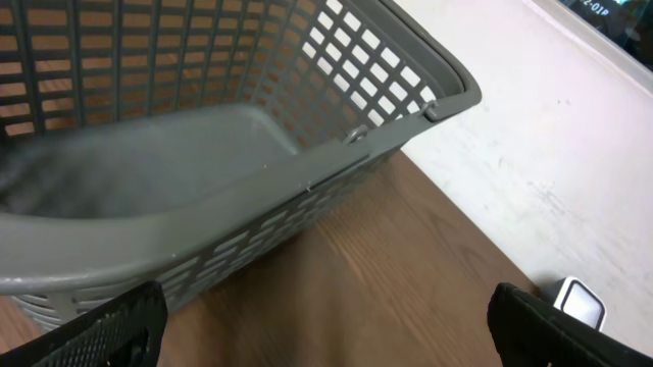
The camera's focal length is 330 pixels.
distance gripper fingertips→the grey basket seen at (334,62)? 40.0 cm.
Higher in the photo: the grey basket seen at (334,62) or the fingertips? The grey basket seen at (334,62).
